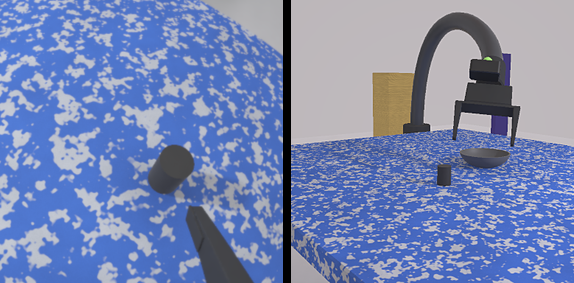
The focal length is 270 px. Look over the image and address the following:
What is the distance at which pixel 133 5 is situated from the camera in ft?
0.937

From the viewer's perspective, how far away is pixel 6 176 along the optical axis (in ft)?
0.537

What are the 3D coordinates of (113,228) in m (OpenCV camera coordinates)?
(-0.018, 0.055, 0.163)

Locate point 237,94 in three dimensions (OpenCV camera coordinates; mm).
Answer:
(94, -46, 247)

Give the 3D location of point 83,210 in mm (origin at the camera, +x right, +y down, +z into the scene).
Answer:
(-37, 44, 165)

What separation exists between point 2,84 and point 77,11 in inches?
4.82

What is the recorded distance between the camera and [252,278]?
0.542 ft

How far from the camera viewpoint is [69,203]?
0.541ft

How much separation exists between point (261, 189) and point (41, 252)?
0.171 meters

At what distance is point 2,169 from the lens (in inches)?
6.51

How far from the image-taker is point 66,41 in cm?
23.6

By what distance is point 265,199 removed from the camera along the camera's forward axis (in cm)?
19.8

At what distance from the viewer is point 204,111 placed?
0.226 meters

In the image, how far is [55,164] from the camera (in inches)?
6.91
